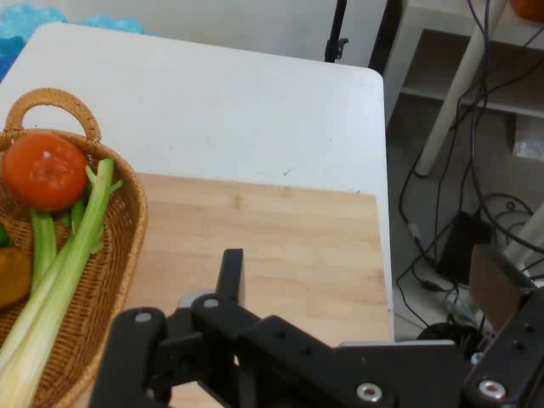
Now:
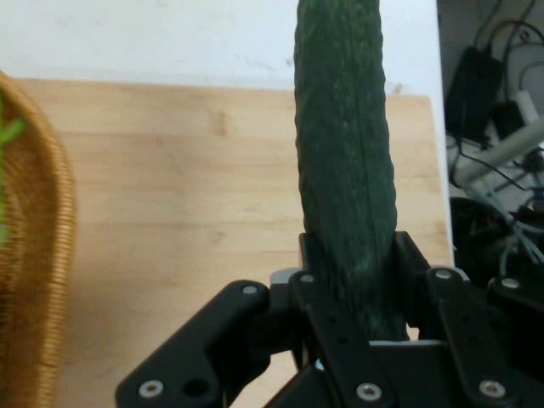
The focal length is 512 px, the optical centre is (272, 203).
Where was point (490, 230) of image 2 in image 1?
[467, 340]
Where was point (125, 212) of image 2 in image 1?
[171, 245]
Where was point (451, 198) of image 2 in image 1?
[443, 323]
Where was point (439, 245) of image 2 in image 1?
[378, 284]
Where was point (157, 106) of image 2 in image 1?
[200, 190]
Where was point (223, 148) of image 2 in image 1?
[237, 215]
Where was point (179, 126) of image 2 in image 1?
[212, 201]
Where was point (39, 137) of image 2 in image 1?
[132, 186]
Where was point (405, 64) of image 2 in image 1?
[364, 180]
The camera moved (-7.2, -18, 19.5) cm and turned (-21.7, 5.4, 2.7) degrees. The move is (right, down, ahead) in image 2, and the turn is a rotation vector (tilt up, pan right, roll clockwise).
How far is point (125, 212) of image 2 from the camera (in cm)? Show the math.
Match in image 1: (171, 245)
Lens distortion: small
Corrected for the turn = (171, 245) rotated by (21.7, -5.4, -2.7) degrees = (111, 51)
Parallax in y = 51 − 212 = -161 px
Pixels from centre = 51 − 203 = -152 px
Depth = (focal length × move down − pixels from centre × move ahead) / parallax = (512 × (-18) − (-152) × 19.5) / (-161) = (-9216 − (-2964)) / (-161) = -6252 / (-161) = 38.8 cm
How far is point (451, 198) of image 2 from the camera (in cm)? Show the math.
Match in image 1: (443, 323)
Lens distortion: small
Corrected for the turn = (443, 323) rotated by (21.7, -5.4, -2.7) degrees = (389, 119)
Parallax in y = 119 − 198 = -79 px
Pixels from centre = 119 − 203 = -84 px
Depth = (focal length × move down − pixels from centre × move ahead) / parallax = (512 × (-18) − (-84) × 19.5) / (-79) = (-9216 − (-1638)) / (-79) = -7578 / (-79) = 95.9 cm
